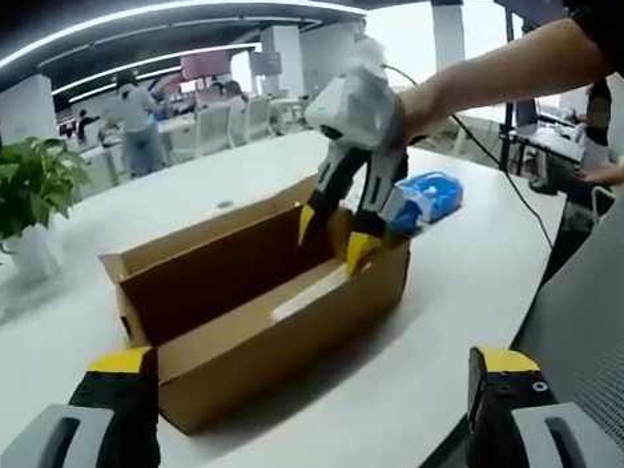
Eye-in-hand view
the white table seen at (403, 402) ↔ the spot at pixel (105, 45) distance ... 636.2 centimetres
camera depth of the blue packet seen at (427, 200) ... 46.3 centimetres
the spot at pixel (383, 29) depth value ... 454.8 centimetres
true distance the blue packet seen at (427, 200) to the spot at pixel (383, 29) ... 595.4 centimetres
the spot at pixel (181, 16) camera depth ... 365.2 centimetres
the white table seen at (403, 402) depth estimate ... 21.3 centimetres
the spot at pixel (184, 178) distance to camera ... 85.3 centimetres
